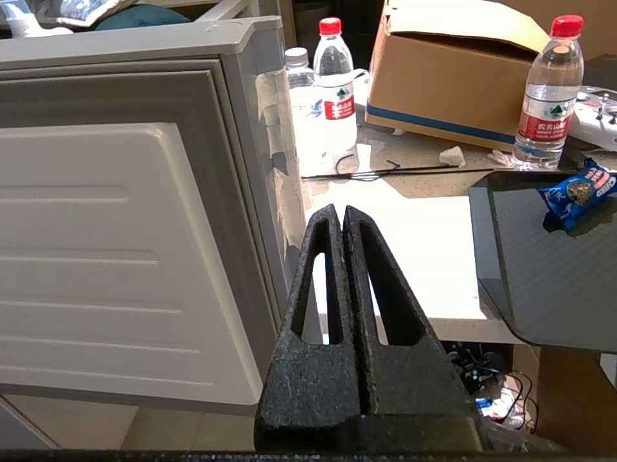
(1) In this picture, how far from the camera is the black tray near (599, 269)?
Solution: 0.495 metres
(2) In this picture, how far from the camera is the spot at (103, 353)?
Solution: 0.387 metres
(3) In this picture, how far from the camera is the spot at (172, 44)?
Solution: 0.212 metres
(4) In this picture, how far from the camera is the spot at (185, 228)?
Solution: 0.268 metres
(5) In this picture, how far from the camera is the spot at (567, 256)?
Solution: 0.519 metres
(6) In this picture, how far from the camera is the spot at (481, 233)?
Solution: 0.557 metres
